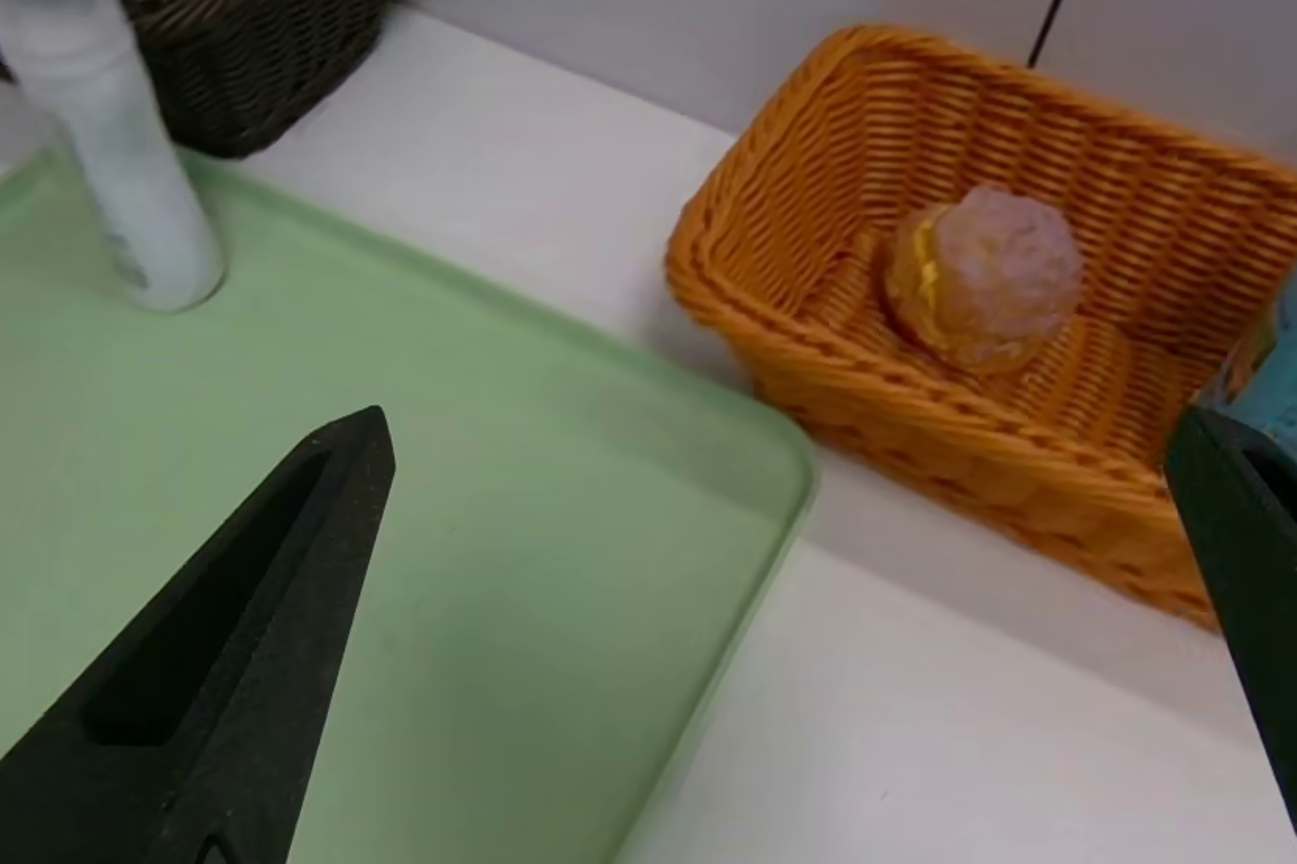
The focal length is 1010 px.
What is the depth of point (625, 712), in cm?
33.8
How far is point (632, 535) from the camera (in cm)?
37.6
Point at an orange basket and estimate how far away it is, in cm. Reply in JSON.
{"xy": [904, 120], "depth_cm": 44.1}
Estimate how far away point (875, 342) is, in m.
0.425
